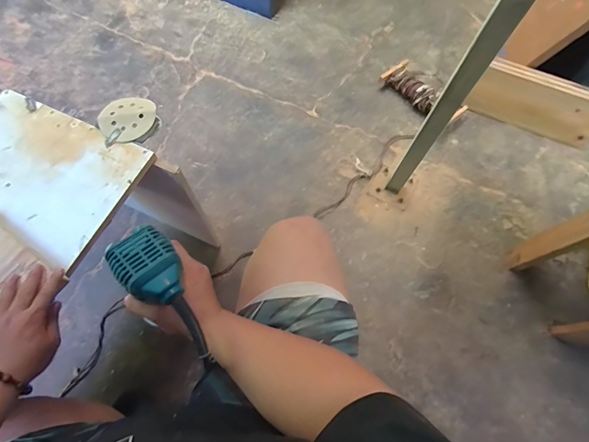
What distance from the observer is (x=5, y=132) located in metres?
0.680

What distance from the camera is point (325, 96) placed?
1389mm

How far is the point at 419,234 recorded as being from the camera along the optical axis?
3.865 ft

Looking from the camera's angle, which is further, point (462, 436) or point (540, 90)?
point (540, 90)

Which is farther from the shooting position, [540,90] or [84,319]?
[540,90]

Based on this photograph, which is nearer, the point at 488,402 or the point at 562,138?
the point at 488,402

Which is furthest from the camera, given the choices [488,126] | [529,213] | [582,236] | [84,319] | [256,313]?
[488,126]

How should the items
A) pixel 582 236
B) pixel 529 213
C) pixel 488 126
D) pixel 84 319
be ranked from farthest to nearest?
pixel 488 126, pixel 529 213, pixel 84 319, pixel 582 236

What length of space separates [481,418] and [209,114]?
1.377 meters

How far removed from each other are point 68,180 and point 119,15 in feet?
4.368

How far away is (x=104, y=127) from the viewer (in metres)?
0.682

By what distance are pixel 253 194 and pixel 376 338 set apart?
2.106 feet

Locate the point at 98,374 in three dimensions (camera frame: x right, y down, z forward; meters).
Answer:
(-0.593, 0.463, 0.985)

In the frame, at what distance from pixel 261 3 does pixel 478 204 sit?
53.53 inches

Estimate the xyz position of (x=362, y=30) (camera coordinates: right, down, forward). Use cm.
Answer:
(31.1, -88.2, 155.1)

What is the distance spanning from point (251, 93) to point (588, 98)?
49.18 inches

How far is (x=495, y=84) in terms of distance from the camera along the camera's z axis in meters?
1.283

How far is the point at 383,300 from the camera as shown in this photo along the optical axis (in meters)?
1.086

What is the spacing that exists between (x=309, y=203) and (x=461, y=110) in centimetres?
72.2

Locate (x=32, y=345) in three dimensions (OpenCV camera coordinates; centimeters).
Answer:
(-37.9, 17.9, 46.7)

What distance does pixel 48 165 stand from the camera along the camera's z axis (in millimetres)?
662

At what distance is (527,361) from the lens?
1032 mm

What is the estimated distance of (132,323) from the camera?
3.419 feet
